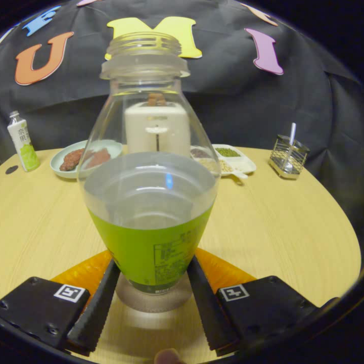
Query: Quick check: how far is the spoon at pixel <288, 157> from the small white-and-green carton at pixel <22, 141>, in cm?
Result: 70.2 cm.
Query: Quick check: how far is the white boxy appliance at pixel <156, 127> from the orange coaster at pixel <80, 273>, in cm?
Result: 11.5 cm.
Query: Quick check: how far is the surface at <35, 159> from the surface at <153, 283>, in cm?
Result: 49.2 cm.
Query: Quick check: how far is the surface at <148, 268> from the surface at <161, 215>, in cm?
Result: 4.9 cm.
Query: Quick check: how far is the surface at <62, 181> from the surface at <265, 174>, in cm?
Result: 50.5 cm.
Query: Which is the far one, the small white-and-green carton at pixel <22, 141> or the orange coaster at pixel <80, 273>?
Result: The small white-and-green carton.
